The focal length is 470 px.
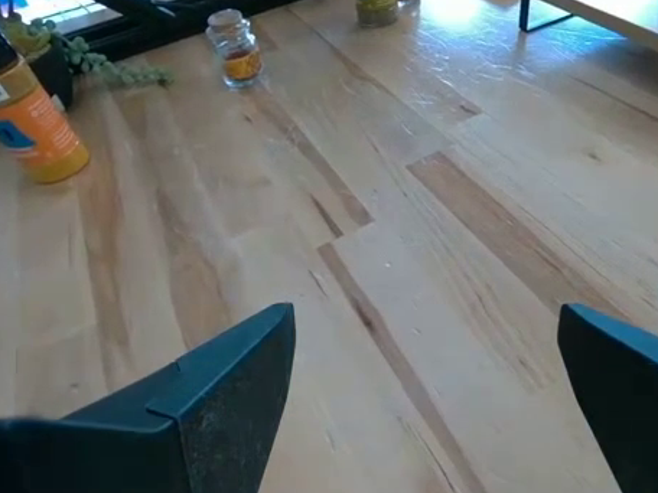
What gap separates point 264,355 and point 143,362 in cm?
20.6

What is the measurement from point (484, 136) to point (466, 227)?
9.6 cm

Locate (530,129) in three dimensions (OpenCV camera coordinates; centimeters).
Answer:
(15.2, -8.9, 33.6)

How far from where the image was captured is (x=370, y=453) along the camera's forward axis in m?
0.209

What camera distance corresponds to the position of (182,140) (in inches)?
16.36

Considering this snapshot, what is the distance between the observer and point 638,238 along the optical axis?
0.827ft

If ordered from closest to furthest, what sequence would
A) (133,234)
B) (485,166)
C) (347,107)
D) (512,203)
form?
(512,203)
(485,166)
(133,234)
(347,107)

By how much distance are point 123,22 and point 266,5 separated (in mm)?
165

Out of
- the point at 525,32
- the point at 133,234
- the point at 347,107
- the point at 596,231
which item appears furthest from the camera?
the point at 525,32

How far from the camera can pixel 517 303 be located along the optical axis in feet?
0.793

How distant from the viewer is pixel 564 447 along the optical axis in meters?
0.191

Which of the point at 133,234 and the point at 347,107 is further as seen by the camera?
the point at 347,107

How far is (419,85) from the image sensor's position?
1.325ft

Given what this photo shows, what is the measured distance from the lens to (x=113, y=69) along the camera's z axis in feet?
1.638

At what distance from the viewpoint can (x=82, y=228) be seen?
360 mm

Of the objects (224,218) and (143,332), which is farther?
(224,218)

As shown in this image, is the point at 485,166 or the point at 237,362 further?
the point at 485,166

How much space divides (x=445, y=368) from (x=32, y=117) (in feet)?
1.138

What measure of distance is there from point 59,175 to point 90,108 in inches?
4.57

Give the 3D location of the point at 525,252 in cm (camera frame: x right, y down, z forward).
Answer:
(11.6, 0.4, 26.3)

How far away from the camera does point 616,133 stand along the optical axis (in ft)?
1.033

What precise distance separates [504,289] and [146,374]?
199 millimetres

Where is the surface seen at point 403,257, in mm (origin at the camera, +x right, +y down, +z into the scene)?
(45, 7, 280)
